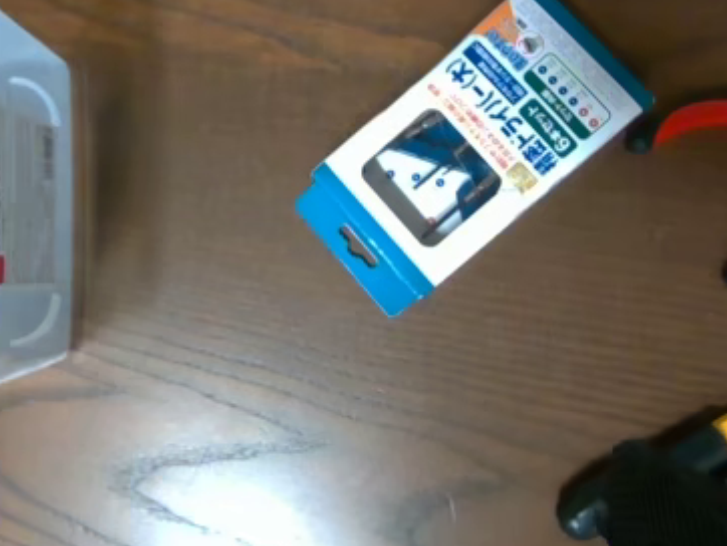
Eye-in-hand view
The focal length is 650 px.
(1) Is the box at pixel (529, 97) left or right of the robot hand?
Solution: It's right for the box at pixel (529, 97).
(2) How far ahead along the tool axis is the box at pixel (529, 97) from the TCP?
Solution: 213 mm ahead.
